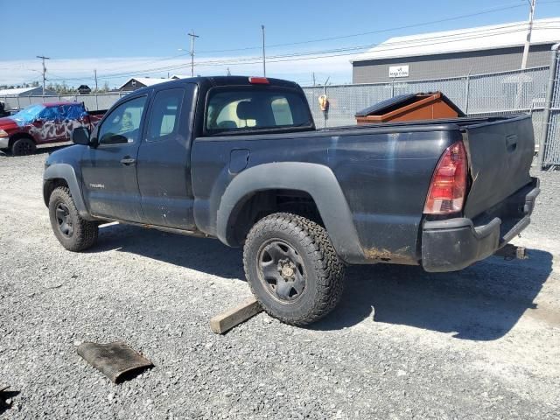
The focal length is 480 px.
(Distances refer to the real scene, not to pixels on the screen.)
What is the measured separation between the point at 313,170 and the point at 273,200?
72 cm

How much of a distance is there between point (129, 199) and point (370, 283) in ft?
8.18

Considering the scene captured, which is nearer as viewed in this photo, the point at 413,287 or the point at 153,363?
the point at 153,363

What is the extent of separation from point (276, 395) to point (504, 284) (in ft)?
8.15

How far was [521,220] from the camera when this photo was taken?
3.73 m

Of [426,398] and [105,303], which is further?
[105,303]

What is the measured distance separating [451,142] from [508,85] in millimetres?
10318

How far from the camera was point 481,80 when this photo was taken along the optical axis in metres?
12.2

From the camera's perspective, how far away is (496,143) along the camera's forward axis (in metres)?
3.17

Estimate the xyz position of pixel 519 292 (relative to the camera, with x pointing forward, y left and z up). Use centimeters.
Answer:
(406, -204, -71)

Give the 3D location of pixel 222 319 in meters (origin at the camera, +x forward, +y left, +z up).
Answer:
(3.59, 0.43, -0.83)

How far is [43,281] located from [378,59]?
4434cm

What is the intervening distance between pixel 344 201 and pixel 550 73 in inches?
330

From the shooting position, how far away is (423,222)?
9.43ft

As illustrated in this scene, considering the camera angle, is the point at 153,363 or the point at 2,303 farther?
the point at 2,303

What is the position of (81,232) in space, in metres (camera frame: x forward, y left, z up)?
(5.70, 2.37, -0.27)

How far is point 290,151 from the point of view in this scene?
133 inches

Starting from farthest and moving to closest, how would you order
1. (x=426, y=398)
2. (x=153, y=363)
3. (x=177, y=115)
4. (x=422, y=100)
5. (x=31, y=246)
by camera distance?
(x=422, y=100) > (x=31, y=246) > (x=177, y=115) > (x=153, y=363) > (x=426, y=398)

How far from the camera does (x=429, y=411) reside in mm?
2604

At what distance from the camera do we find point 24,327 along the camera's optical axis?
3.86 metres

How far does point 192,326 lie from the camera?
3.74 meters

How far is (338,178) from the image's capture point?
3.13m

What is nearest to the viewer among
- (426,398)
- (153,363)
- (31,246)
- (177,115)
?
(426,398)
